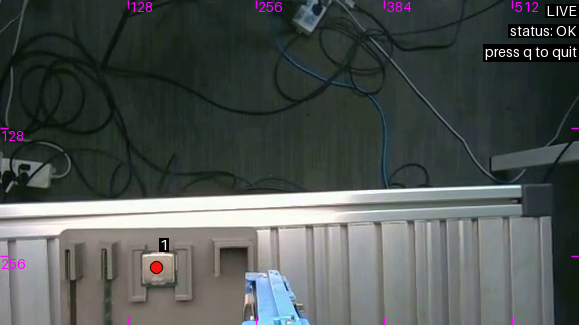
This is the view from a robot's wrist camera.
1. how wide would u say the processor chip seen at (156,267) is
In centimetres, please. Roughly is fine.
3
